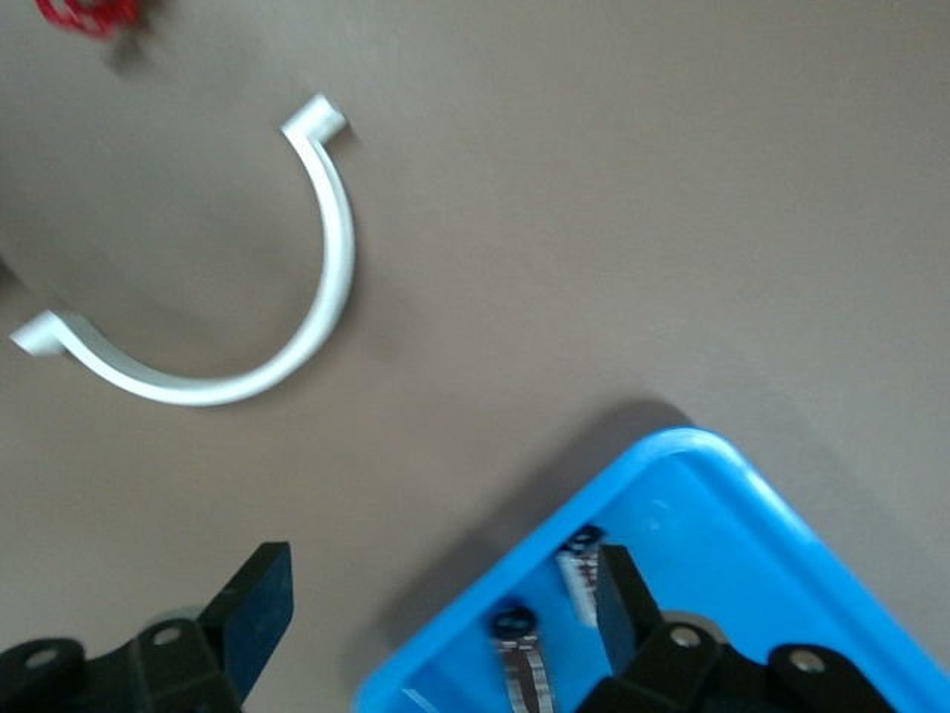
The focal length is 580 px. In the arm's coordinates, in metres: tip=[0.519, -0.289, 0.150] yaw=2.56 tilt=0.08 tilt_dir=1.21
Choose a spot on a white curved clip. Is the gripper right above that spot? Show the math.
White curved clip: pixel (336, 282)
Spot straight below the gripper: (456, 430)
Error right in the picture ≈ -0.057 m
Error up in the picture ≈ 0.082 m
Picture right, in the arm's axes = (cos(yaw), sin(yaw)) = (cos(2.56), sin(2.56)) = (-0.836, 0.549)
Picture up, in the arm's axes = (-sin(yaw), cos(yaw)) = (-0.549, -0.836)
Move = error right * picture right + error up * picture up = -0.057 * (-0.836, 0.549) + 0.082 * (-0.549, -0.836) = (0.003, -0.100) m
Goal = tip + move = (0.519, -0.289) + (0.003, -0.100) = (0.522, -0.389) m
Distance to move = sqrt(0.003^2 + (-0.100)^2) = 0.100 m
Lined up (within 0.02 m)? 0.100 >= 0.02, so no
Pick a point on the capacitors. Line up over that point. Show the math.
Capacitors: pixel (520, 654)
Spot straight below the gripper: (456, 430)
Error right in the picture ≈ 0.032 m
Error up in the picture ≈ -0.122 m
Picture right, in the arm's axes = (cos(yaw), sin(yaw)) = (cos(2.56), sin(2.56)) = (-0.836, 0.549)
Picture up, in the arm's axes = (-sin(yaw), cos(yaw)) = (-0.549, -0.836)
Move = error right * picture right + error up * picture up = 0.032 * (-0.836, 0.549) + (-0.122) * (-0.549, -0.836) = (0.040, 0.120) m
Goal = tip + move = (0.519, -0.289) + (0.040, 0.120) = (0.559, -0.169) m
Distance to move = sqrt(0.040^2 + 0.120^2) = 0.126 m
Lined up before moving (within 0.02 m)? 0.126 >= 0.02, so no
